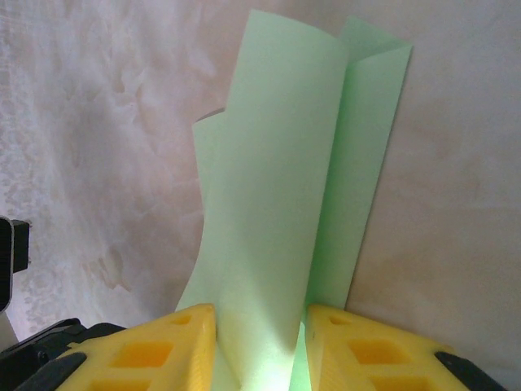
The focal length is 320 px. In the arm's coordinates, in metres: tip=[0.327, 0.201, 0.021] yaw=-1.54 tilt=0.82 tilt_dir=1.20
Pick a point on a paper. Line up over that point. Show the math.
Paper: at (263, 151)
Spot straight below the gripper: (262, 320)
Gap right in the image ≈ 0.000 m
Gap up in the image ≈ 0.049 m
Image right, in the arm's axes = (cos(yaw), sin(yaw)) = (cos(-1.54), sin(-1.54)) = (0.031, -1.000)
Image up, in the arm's axes = (-sin(yaw), cos(yaw)) = (1.000, 0.031)
Move = gap right × image right + gap up × image up = 0.000 × (0.031, -1.000) + 0.049 × (1.000, 0.031) = (0.049, 0.002) m
Goal = tip + move = (0.327, 0.201) + (0.049, 0.002) = (0.376, 0.203) m
Distance to move = √(0.049² + 0.002²) = 0.049 m
Lined up before moving (within 0.02 m)? 0.049 ≥ 0.02, so no
